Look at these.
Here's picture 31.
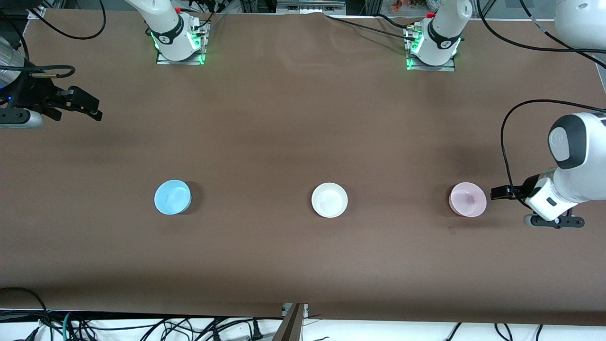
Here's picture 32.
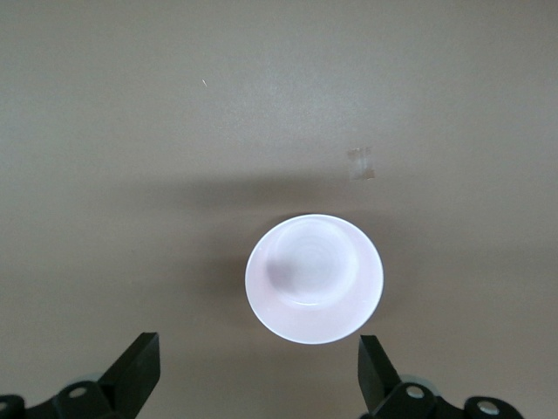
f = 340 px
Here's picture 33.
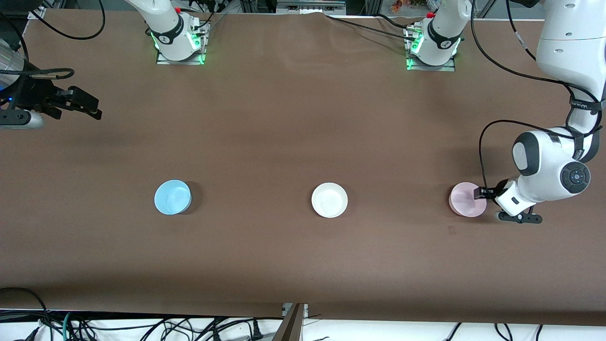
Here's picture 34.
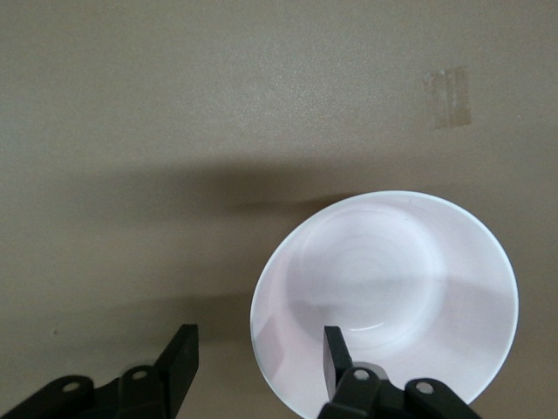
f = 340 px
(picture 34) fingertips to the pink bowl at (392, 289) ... 8.0 centimeters
